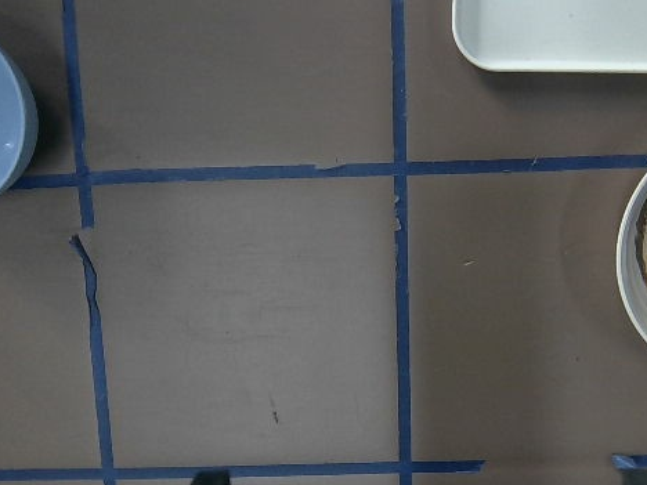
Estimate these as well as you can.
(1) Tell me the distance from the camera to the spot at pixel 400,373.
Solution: 50.0 cm.
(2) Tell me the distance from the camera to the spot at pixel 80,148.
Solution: 50.1 cm.
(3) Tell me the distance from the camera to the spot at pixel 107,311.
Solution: 51.4 cm.
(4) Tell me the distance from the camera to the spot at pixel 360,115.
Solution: 48.0 cm.
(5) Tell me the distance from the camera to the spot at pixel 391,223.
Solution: 48.7 cm.
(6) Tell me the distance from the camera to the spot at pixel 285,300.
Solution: 50.1 cm.
